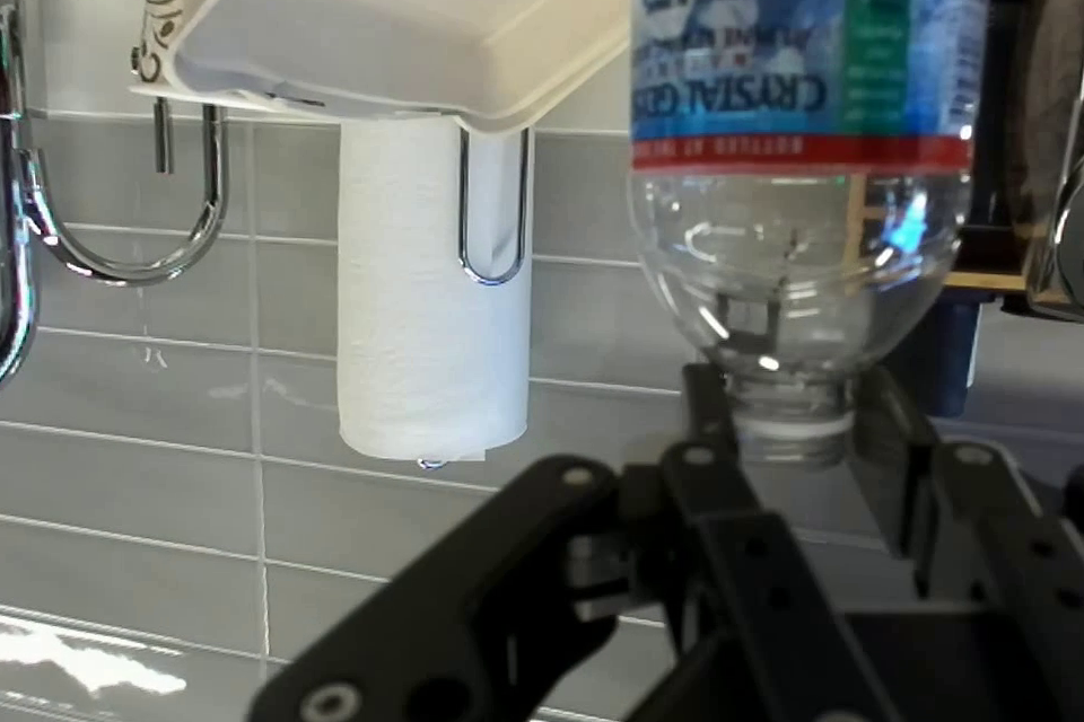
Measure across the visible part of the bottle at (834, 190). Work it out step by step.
Actual size ≈ 5.9 cm
Endpoints: (630, 190), (969, 190)
Size in pixels = 969 − 630 = 339 px
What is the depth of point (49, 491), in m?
0.83
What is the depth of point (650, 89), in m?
0.14
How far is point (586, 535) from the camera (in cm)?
11.3
